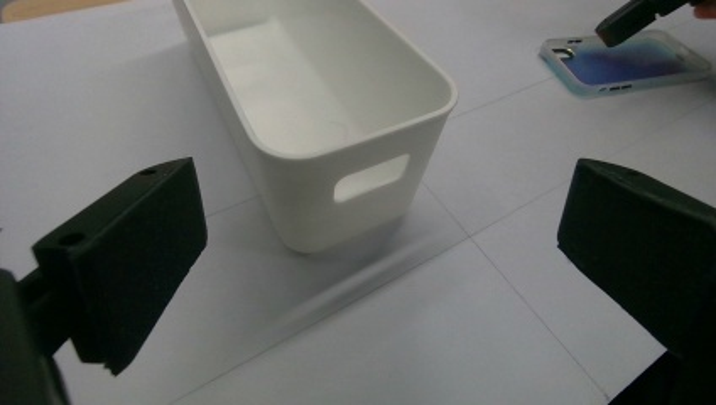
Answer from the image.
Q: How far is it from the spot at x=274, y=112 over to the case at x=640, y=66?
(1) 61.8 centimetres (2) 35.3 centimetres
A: (2) 35.3 centimetres
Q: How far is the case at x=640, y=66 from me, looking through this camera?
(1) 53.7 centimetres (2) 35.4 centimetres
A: (2) 35.4 centimetres
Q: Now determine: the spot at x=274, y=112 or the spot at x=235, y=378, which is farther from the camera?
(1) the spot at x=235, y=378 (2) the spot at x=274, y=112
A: (2) the spot at x=274, y=112
